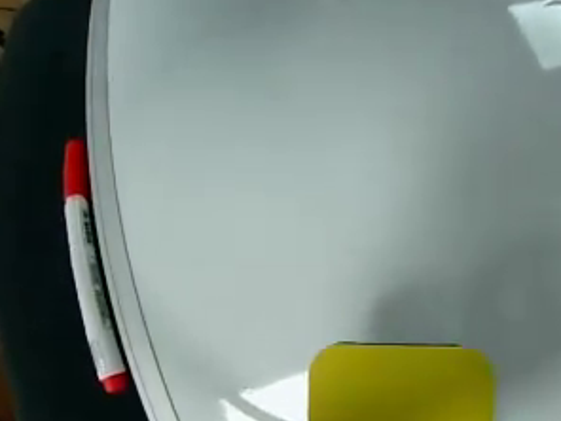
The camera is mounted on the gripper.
**Tell me how far into the scene the spot at (199,302) sits, measured from the camera. A rough figure will do. Don't use digits.**
eighteen centimetres

**Estimate the true distance between the spot at (262,63) and the spot at (277,397). A rough figure will do. Don't use digits.**
sixteen centimetres

**The spot at (304,114) — depth? A rough figure will do. Don't use digits.**
nineteen centimetres

**Looking at this photo, what's the depth of the spot at (207,260)? A rough figure will do. Don't use digits.**
eighteen centimetres

